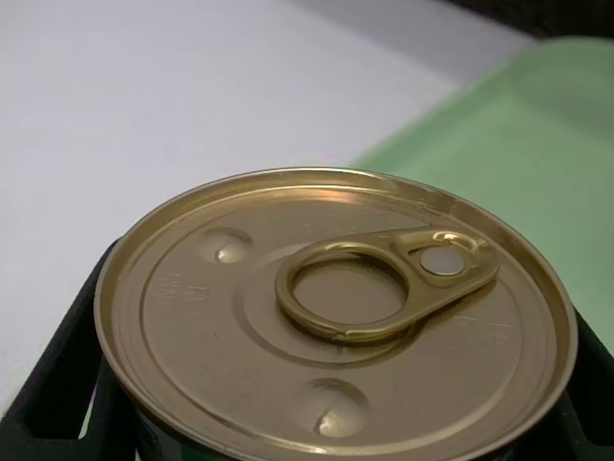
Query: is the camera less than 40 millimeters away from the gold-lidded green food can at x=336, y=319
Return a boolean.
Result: false
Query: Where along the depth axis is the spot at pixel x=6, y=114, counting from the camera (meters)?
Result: 0.260 meters
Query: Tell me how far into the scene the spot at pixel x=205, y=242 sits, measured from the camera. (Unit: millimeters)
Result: 98 millimeters
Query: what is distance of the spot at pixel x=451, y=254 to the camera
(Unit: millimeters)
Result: 96 millimeters
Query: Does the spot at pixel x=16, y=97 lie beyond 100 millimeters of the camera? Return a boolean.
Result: true
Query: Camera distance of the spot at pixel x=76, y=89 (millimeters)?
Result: 271 millimeters
